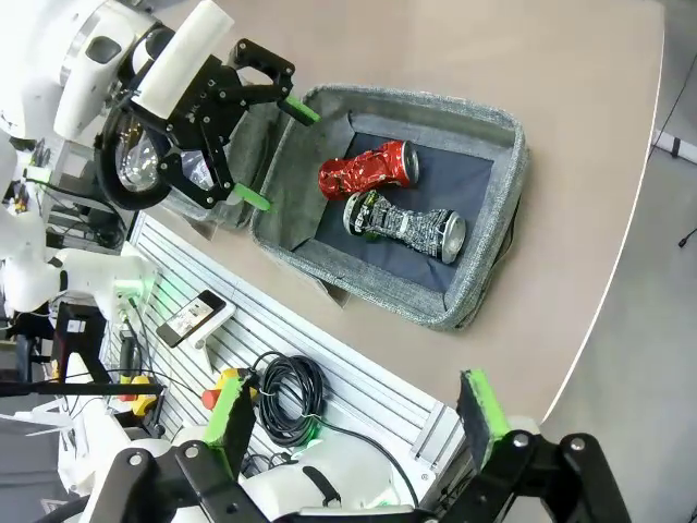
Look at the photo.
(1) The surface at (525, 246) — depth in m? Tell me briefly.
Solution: Estimated at 0.393 m.
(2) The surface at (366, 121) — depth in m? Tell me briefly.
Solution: Estimated at 0.505 m.
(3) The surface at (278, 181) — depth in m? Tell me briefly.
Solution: Estimated at 0.494 m.
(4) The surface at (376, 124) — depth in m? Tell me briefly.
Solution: Estimated at 0.498 m.
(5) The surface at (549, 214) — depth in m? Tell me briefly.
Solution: Estimated at 0.383 m.
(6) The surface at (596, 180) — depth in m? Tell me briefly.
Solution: Estimated at 0.358 m.
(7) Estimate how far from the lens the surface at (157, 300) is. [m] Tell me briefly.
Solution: Maybe 0.953 m.
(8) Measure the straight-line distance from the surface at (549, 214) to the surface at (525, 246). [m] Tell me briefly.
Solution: About 0.045 m apart.
